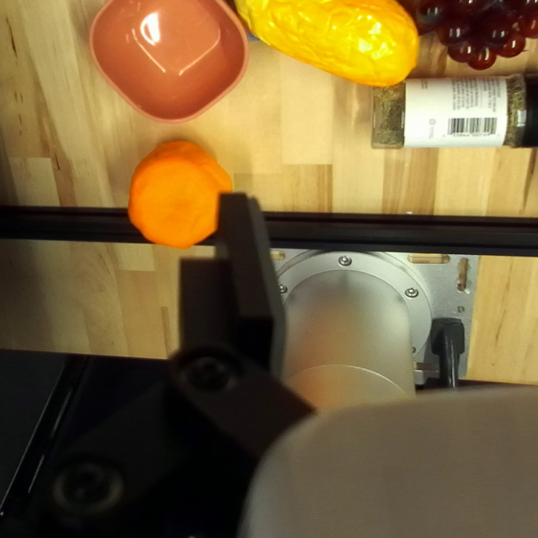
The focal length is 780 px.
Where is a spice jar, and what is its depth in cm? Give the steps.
Position in the image: (495, 110)
Edges: (465, 78), (466, 146)
Size in pixels = √((466 − 465)² + (146 − 78)²) = 68 px
Physical size ≈ 4.1 cm
Depth = focal length × physical size / size in pixels = 780 × 4.1 / 68 = 47.0 cm
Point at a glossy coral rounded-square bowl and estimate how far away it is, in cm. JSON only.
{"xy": [165, 29], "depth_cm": 51.4}
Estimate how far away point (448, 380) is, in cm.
60.9
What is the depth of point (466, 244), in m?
0.55
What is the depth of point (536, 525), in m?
0.07
